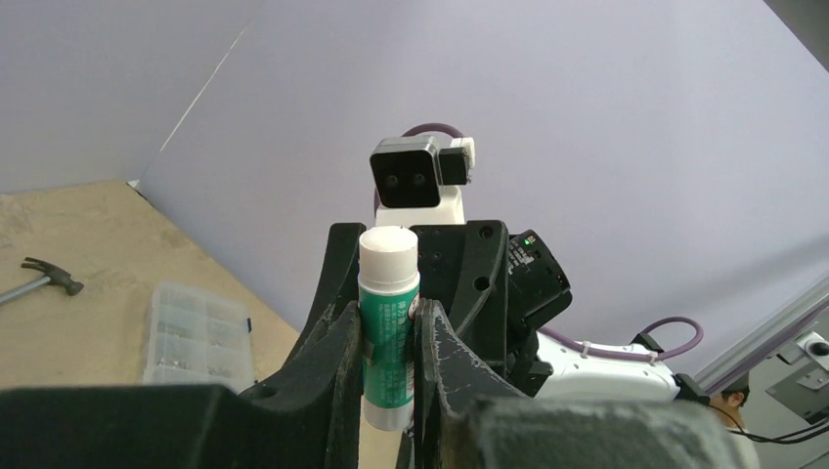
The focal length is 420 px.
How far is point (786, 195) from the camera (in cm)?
68.2
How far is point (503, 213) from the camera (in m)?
0.746
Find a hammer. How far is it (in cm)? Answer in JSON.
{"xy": [56, 276], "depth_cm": 51.6}
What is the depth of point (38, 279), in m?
0.504
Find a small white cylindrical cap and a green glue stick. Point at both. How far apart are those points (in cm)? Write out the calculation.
Small white cylindrical cap: pixel (387, 241), depth: about 12.2 cm
Green glue stick: pixel (389, 276), depth: about 12.1 cm
Gap across the image: about 1.0 cm
Depth gap = 12.2 - 12.1 = 0.1 cm
Straight-line distance = sqrt(gap across the image^2 + depth gap^2) = sqrt(1.0^2 + 0.1^2) = 1.0 cm
